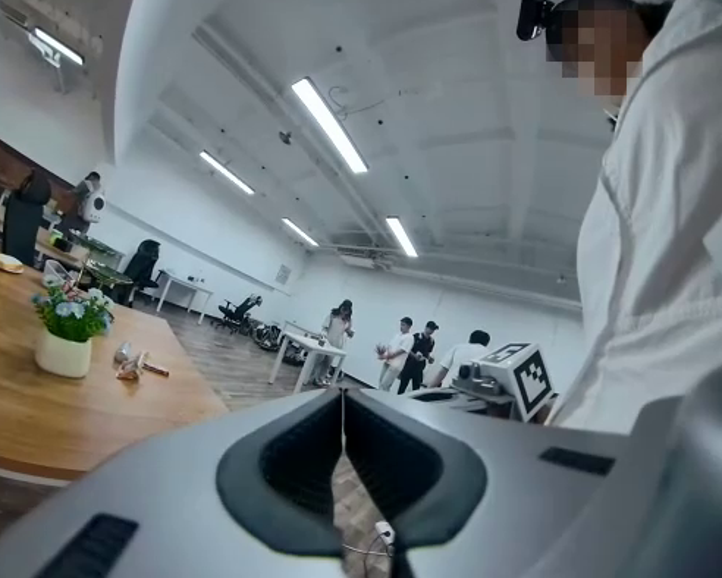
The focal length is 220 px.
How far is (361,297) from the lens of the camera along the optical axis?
5.72 m

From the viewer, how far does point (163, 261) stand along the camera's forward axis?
364.6 centimetres

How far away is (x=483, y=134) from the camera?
2273 mm

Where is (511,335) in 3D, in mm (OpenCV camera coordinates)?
(3032, 929, 4047)

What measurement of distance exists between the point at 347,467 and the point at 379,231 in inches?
172.04

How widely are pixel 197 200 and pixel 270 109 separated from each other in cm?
294.9

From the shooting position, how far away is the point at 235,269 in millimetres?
5130

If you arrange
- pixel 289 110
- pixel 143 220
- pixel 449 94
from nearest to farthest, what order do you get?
1. pixel 449 94
2. pixel 289 110
3. pixel 143 220

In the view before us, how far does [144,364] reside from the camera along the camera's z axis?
16.89 inches

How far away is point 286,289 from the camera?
655.3cm

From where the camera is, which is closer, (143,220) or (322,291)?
(143,220)

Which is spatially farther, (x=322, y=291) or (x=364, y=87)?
(x=322, y=291)

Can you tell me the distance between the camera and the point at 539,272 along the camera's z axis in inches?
151.80

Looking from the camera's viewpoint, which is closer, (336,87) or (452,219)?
(336,87)

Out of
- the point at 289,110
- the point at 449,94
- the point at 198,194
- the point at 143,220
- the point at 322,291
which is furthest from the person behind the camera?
the point at 322,291

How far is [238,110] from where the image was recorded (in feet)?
8.40

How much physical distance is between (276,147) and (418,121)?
2.38 meters

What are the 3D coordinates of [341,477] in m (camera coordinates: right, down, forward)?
(-0.119, 1.449, 1.405)

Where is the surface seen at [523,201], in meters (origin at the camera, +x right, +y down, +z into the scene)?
(2.594, -1.355, 3.017)

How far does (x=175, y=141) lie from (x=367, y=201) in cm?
414.6

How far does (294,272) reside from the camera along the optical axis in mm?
6672

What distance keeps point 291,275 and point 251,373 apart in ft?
13.53

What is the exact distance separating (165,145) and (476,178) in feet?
19.11
